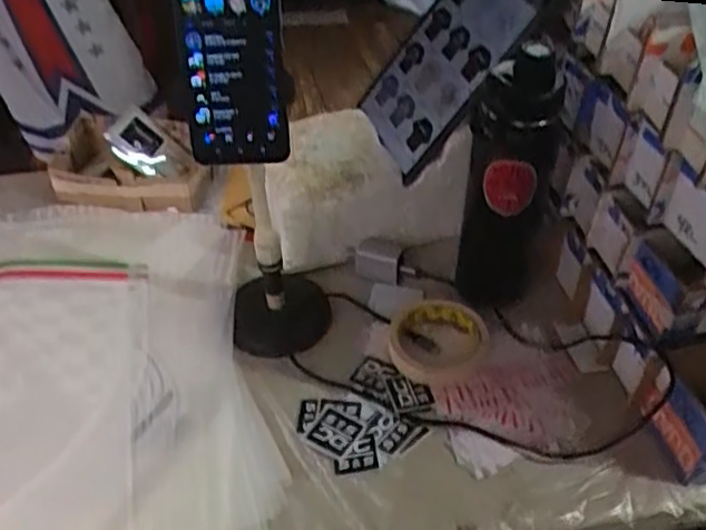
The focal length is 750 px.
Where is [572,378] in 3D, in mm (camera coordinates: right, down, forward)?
(212, 109, 724)

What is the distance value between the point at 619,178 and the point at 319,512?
38.8 cm

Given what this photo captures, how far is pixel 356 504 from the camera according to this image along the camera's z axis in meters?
0.63

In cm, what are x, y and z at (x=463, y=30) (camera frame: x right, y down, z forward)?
(11.4, -24.1, 77.2)

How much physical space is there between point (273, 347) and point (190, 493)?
0.19 meters

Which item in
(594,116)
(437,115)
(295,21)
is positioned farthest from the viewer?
(295,21)

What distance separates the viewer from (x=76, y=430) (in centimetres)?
66.8

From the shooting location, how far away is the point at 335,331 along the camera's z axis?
77.2 cm

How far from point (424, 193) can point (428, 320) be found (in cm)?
14.4

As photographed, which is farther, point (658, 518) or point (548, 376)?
point (548, 376)

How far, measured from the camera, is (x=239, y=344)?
76.7 centimetres

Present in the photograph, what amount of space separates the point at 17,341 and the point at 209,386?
0.21 m

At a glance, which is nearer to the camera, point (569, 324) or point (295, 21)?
point (569, 324)

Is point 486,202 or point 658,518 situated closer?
point 658,518

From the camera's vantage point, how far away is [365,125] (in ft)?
2.81

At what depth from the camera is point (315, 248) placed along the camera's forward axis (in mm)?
798

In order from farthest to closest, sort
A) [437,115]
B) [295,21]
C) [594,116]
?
[295,21], [437,115], [594,116]

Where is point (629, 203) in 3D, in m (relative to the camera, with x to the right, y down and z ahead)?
(0.247, -0.055, 0.670)

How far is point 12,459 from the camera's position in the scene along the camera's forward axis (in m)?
0.64

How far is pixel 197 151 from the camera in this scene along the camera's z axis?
600 millimetres

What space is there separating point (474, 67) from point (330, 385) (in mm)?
359

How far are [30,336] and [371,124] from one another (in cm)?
43.2

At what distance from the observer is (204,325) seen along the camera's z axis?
78.3 centimetres
